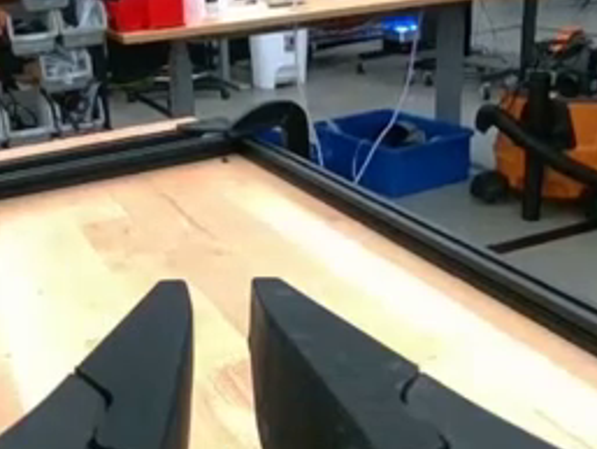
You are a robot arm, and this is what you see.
(1) Checking: how far is the spot at 560,236 from my camera right now?
Solution: Its depth is about 7.8 ft.
(2) Checking: how far is the spot at 560,164 from my camera right now?
Solution: Its depth is about 7.8 ft.
(3) Checking: how far is the spot at 47,119 from my camera right now?
Solution: Its depth is about 7.0 ft.
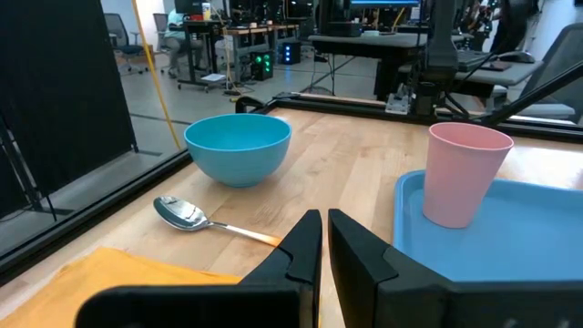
(4) Checking: how far is the spot at 175,271 from my camera right now?
Solution: Its depth is about 0.9 ft.
(5) Checking: how far is the spot at 209,26 from my camera right now?
Solution: Its depth is about 13.2 ft.
(6) Checking: how far is the spot at 406,56 from my camera right now?
Solution: Its depth is about 4.2 ft.
